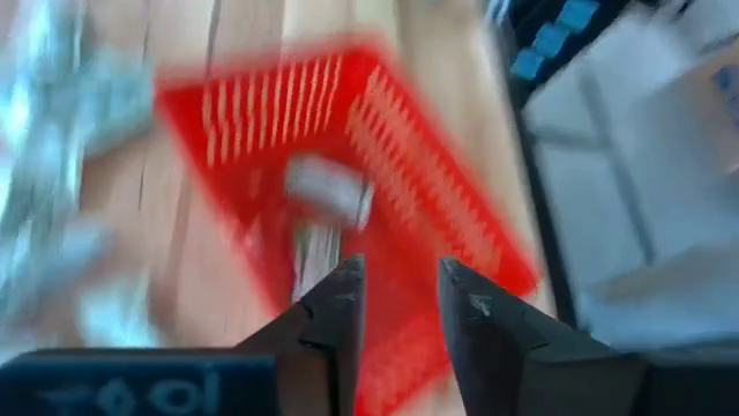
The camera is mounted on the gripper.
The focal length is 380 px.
I need to move sideways to line up with the red basket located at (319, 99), and the move is 3.8 cm left.
The red basket lies ahead of the gripper tips, along the gripper axis, by 10.8 cm.
